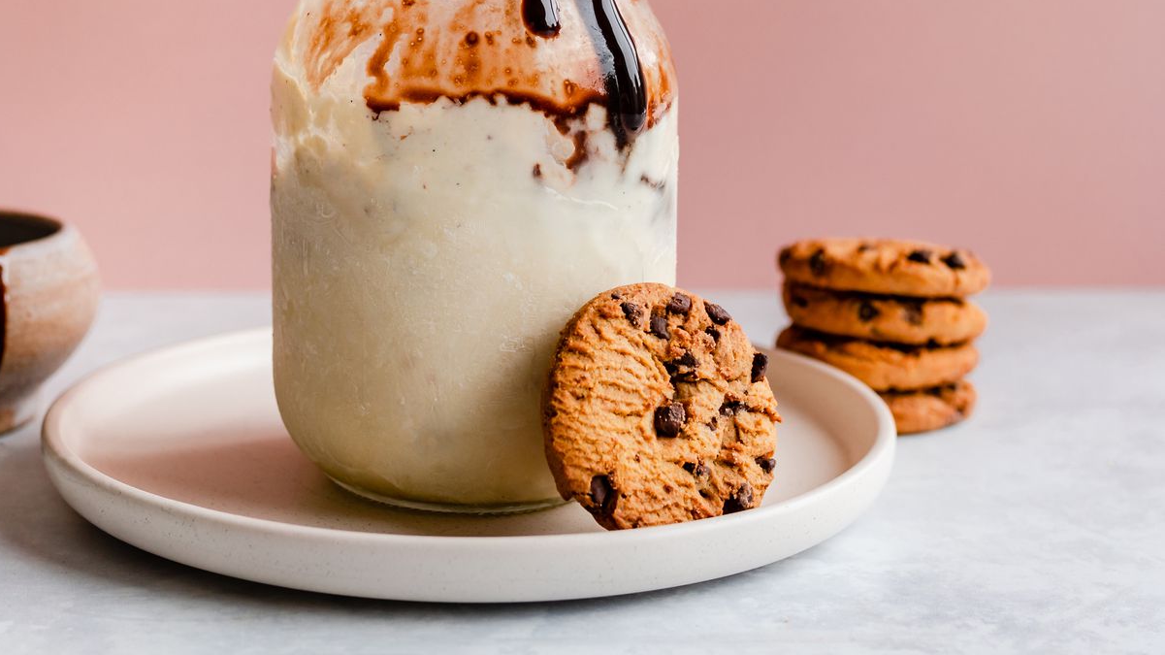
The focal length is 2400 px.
lens-to-glass jar located at (x=458, y=162) distance:
46.3 cm
lens-to-chocolate chip cookie located at (x=659, y=409) distance:
46.2 cm
lens-to-point at (x=446, y=399) distance:
47.0 cm
lens-to-point at (x=949, y=329) distance:
56.3 cm
lens-to-point at (x=433, y=210) distance:
46.6 cm
lens-to-point at (x=438, y=206) distance:
46.5 cm
the point at (x=446, y=399) → the chocolate chip cookie located at (x=659, y=409) length:
4.2 cm
